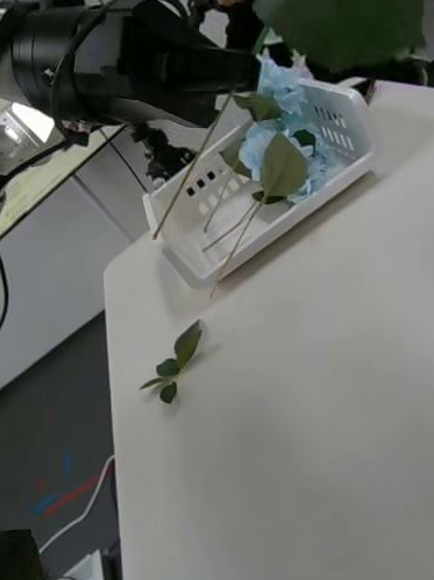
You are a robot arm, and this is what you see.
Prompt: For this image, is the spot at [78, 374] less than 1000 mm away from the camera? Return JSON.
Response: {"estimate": false}

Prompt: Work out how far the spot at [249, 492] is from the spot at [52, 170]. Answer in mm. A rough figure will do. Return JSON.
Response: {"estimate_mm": 1845}

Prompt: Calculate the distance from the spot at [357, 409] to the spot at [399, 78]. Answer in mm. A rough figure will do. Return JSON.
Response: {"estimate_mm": 1210}

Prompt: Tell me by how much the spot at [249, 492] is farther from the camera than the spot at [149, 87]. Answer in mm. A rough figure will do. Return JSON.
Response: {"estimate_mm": 117}

